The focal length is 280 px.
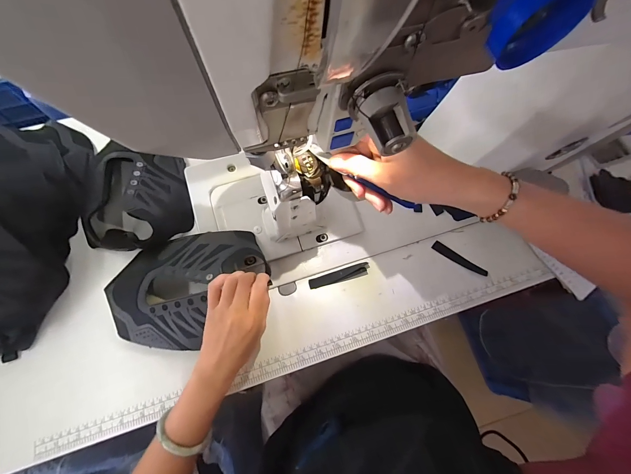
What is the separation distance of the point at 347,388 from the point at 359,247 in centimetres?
22.5

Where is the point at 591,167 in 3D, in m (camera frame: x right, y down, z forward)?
(0.460, -0.116, 0.464)

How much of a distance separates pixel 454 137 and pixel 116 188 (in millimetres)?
529

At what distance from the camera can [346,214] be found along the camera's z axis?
42.9 cm

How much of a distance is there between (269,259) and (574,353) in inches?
26.35

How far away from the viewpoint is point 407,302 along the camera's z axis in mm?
403

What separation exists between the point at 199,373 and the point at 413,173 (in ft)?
1.016

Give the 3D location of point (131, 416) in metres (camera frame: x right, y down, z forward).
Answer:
(-0.231, 0.226, 0.350)

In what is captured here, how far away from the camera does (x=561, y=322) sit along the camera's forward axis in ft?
1.966

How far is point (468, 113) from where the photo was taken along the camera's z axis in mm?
349

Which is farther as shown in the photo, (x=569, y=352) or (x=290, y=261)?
(x=569, y=352)

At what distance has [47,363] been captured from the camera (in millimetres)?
377

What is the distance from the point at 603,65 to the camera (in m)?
0.212

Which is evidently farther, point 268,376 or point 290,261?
point 290,261

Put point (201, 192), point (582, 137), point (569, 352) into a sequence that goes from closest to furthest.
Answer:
point (582, 137), point (201, 192), point (569, 352)

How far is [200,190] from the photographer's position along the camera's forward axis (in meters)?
0.437

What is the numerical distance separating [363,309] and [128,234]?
0.344 metres

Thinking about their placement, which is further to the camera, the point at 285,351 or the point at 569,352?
the point at 569,352

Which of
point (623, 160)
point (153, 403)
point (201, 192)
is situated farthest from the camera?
point (623, 160)

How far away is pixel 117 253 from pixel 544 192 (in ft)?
1.769

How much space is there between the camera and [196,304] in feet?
1.131

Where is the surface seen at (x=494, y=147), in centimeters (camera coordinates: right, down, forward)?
(21.2, -10.6, 33.0)

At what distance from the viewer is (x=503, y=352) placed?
33.09 inches
